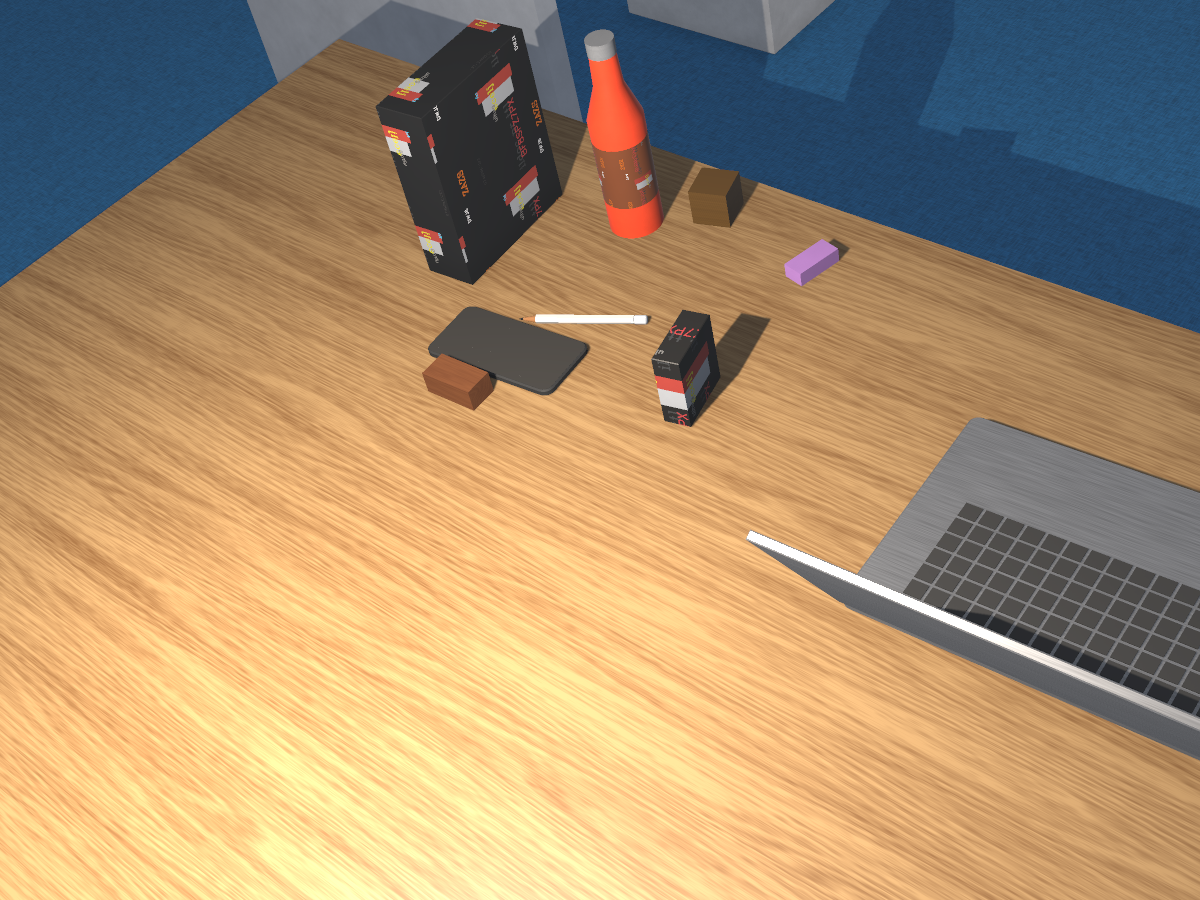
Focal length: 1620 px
How far apart, point to point, are the spot at pixel (x=1156, y=605) and the block @ (x=811, y=262) (m)? Answer: The distance is about 0.53 m.
Need the farther of the spot at pixel (x=292, y=62) and the laptop @ (x=1044, y=577) from the camera. Answer: The spot at pixel (x=292, y=62) is more distant.
Am I right that the block @ (x=811, y=262) is closer to the camera than the spot at pixel (x=1156, y=605), or not? Answer: No
What distance separates the box @ (x=472, y=149) from the camera (m)? Answer: About 1.67 m from the camera.
